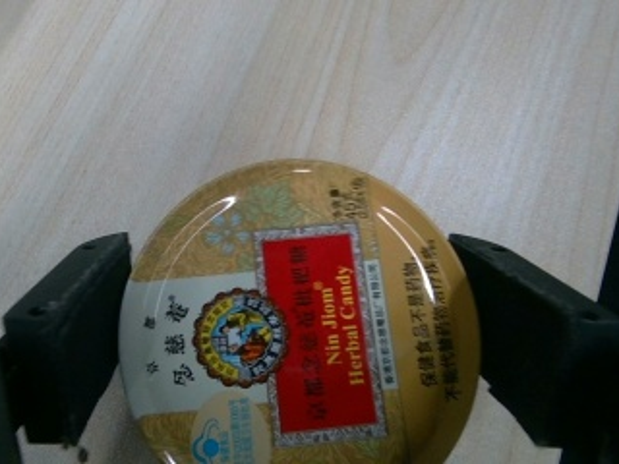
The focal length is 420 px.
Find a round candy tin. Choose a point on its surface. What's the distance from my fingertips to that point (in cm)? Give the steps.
Where the fingertips would meet: at (285, 260), depth ≈ 11.4 cm
Round candy tin: at (302, 343), depth ≈ 8.1 cm
Forward = object depth - fingertip depth = 8.1 - 11.4 = -3.3 cm
Right of the fingertips ≈ 0.1 cm
Down from the fingertips ≈ 1.4 cm
Distance = sqrt(forward^2 + right^2 + down^2) = sqrt((-3.3)^2 + 0.1^2 + 1.4^2) = 3.6 cm
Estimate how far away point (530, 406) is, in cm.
6.8
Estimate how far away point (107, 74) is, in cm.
11.6
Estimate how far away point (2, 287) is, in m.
0.106
